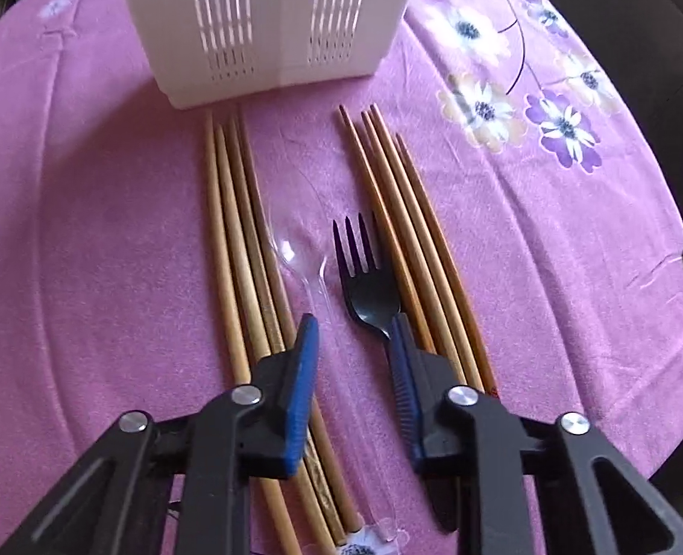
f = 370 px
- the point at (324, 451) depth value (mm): 155
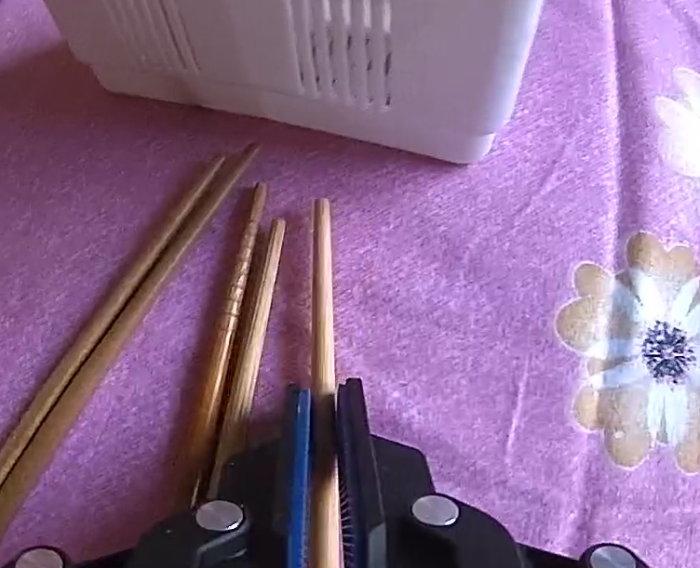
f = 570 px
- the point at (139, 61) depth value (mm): 153
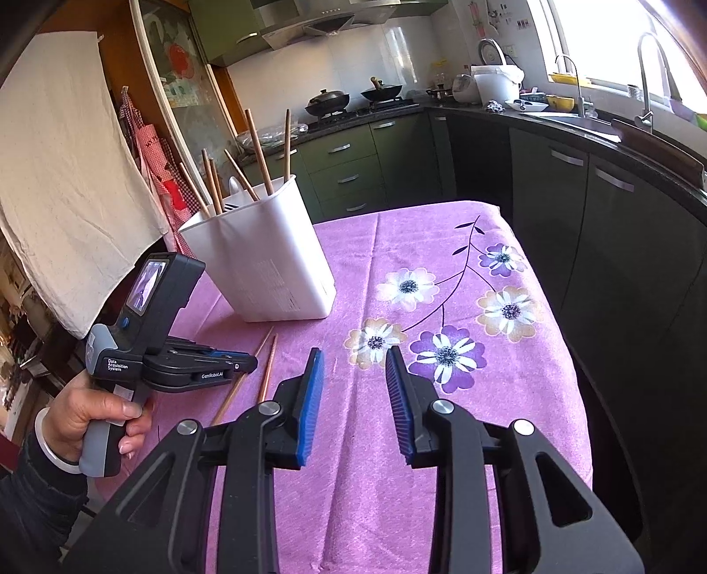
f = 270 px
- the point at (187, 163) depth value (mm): 1001
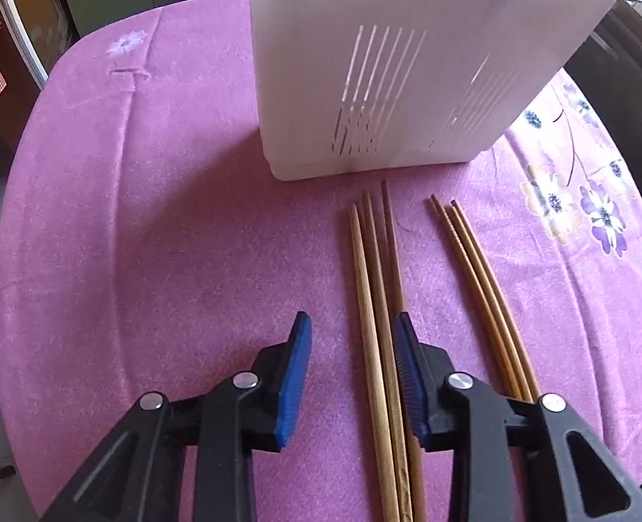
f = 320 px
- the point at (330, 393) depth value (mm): 135
